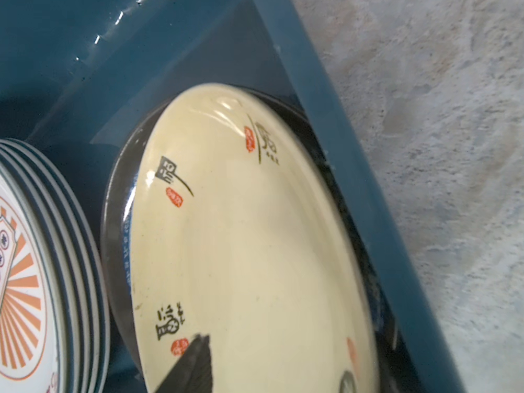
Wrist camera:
Question: What's the lateral misalignment of the pale yellow plate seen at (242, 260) relative to the jaws?
Answer: Left by 2.1 cm.

Question: fingertips to the pale yellow plate, forward component along the gripper's pointing direction only?
Answer: Roughly 4.0 cm.

